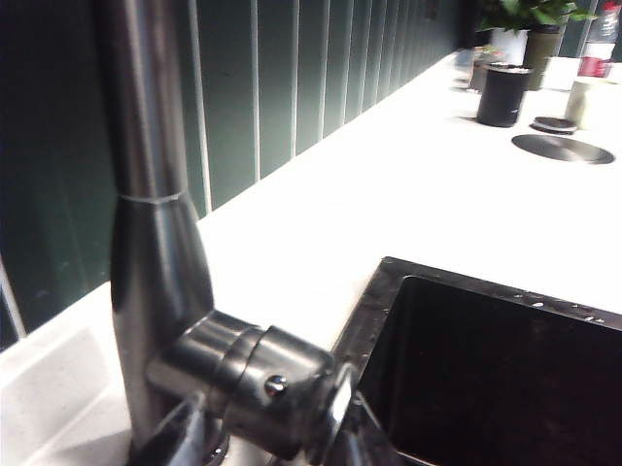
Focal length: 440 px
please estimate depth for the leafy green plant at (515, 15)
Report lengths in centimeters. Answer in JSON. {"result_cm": 141.9}
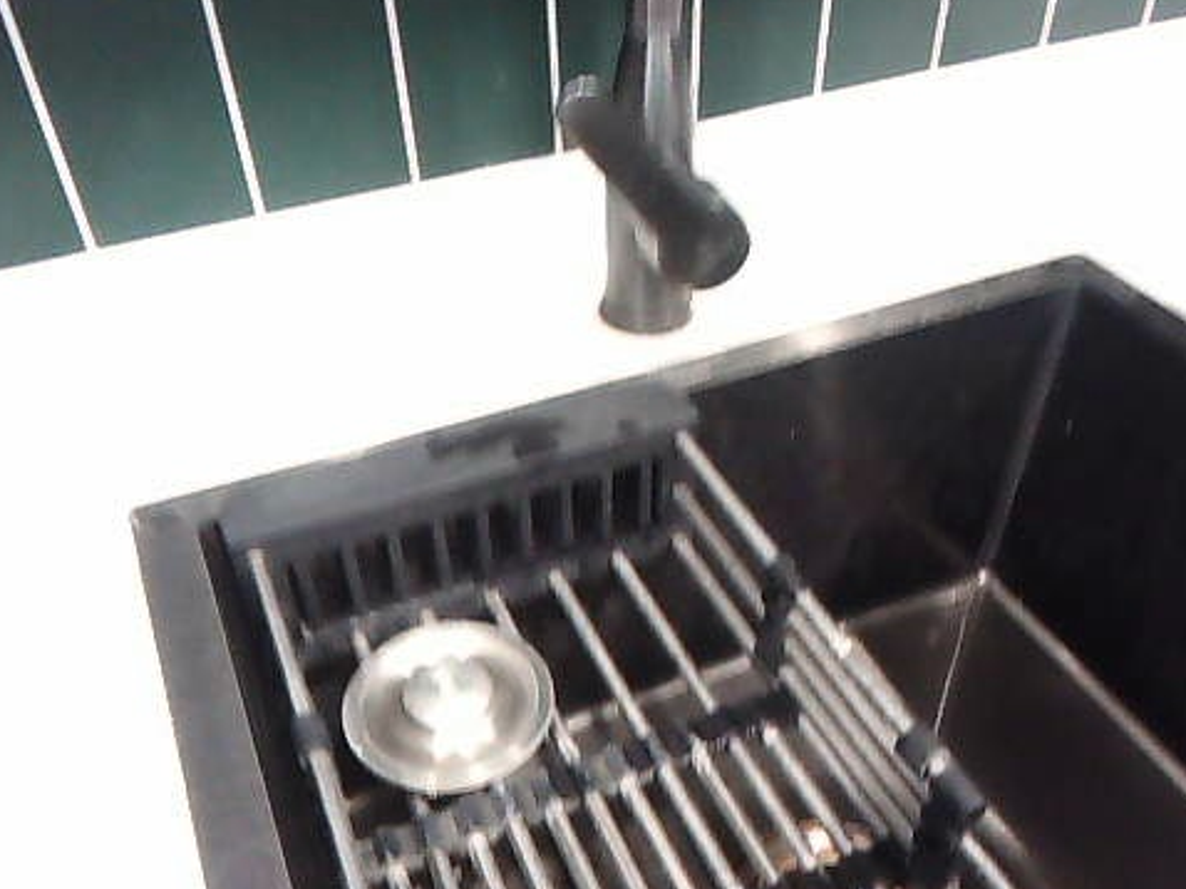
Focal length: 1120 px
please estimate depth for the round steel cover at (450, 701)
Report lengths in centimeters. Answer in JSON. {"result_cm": 45.7}
